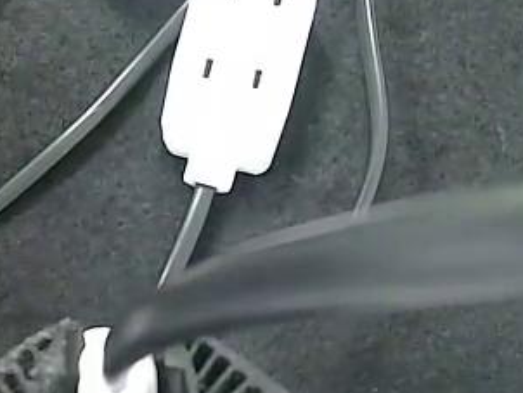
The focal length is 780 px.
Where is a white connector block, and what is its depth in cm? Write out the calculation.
Location: (250, 11)
Opposite edges: (175, 58), (294, 87)
Apparent size = √((294 - 175)² + (87 - 58)²) = 122 px
Actual size ≈ 2.9 cm
Distance = focal length × actual size / apparent size = 780 × 2.9 / 122 = 18.5 cm
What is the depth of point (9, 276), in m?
0.195
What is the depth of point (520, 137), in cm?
19.7
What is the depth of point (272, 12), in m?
0.187
